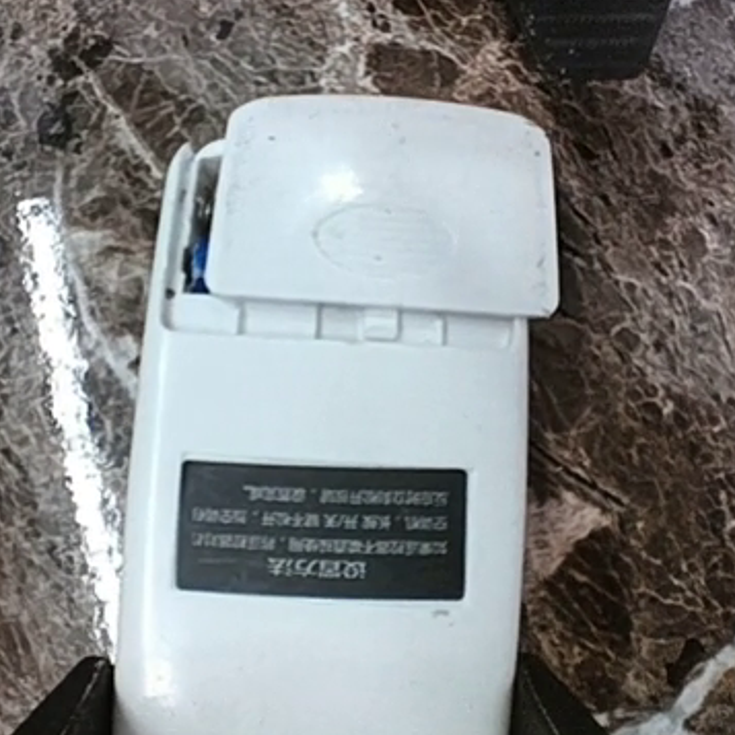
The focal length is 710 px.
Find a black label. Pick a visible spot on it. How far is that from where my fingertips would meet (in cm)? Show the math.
Where the fingertips would meet: at (308, 693), depth ≈ 9.4 cm
Black label: at (264, 528), depth ≈ 8.7 cm
Forward = object depth - fingertip depth = 8.7 - 9.4 = -0.7 cm
Right of the fingertips ≈ -0.6 cm
Down from the fingertips ≈ -2.8 cm
Straight-line distance = sqrt(forward^2 + right^2 + down^2) = sqrt((-0.7)^2 + (-0.6)^2 + (-2.8)^2) = 2.9 cm
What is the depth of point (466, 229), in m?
0.096
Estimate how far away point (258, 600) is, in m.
0.085
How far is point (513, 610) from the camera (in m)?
0.084
